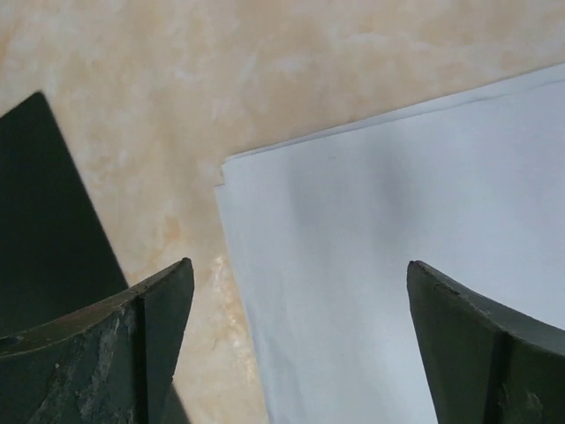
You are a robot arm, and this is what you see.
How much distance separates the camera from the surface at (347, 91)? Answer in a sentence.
I'd say 232 mm.

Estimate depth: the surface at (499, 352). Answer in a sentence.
The depth is 76 mm.

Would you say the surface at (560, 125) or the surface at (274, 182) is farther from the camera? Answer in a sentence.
The surface at (274, 182) is more distant.

